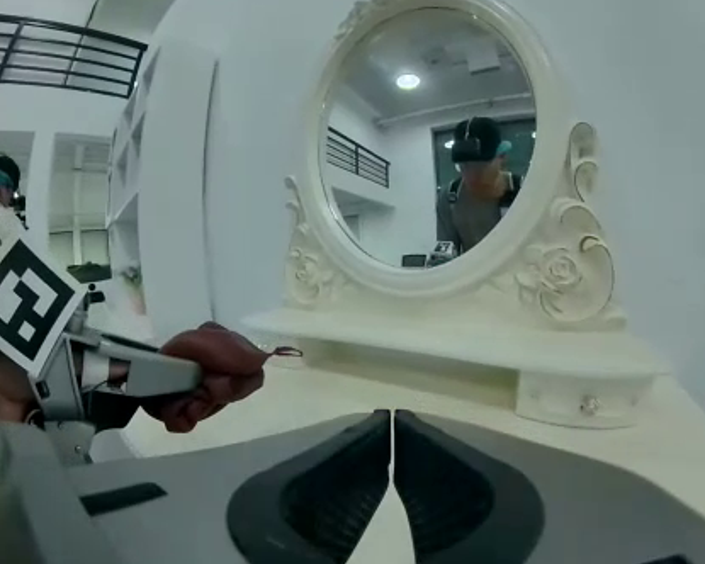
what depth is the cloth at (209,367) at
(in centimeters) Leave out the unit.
22.2
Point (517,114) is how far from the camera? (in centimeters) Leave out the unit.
33.9
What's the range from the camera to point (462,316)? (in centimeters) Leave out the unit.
40.7
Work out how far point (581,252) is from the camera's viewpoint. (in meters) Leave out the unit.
0.283
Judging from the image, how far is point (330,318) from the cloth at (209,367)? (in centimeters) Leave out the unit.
32.3
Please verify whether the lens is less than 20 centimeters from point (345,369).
No.
